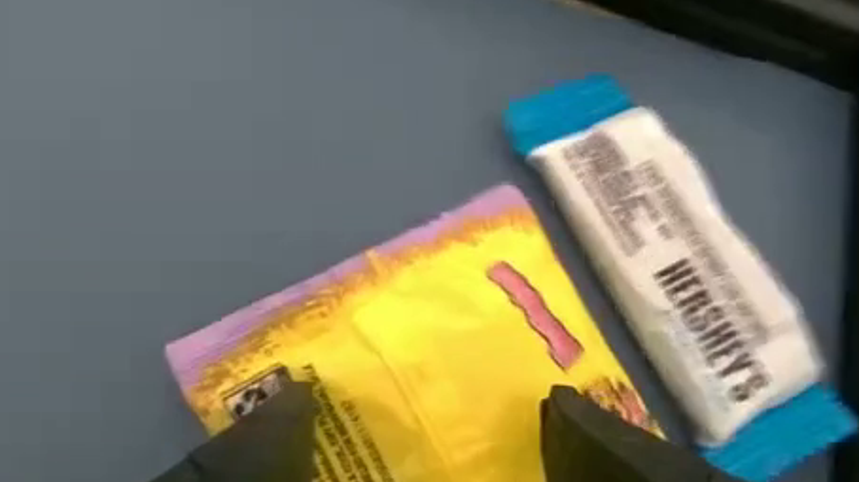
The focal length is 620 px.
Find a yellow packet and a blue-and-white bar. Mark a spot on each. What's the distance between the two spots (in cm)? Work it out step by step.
Yellow packet: at (428, 354), depth ≈ 11.5 cm
Blue-and-white bar: at (676, 318), depth ≈ 12.0 cm
Offset in the image plane ≈ 4.9 cm
Depth offset = 12.0 - 11.5 = 0.5 cm
Total distance = √(offset in the image plane² + depth offset²) = √(4.9² + 0.5²) = 4.9 cm
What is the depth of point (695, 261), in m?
0.124
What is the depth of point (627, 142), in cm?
13.0
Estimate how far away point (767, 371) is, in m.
0.119
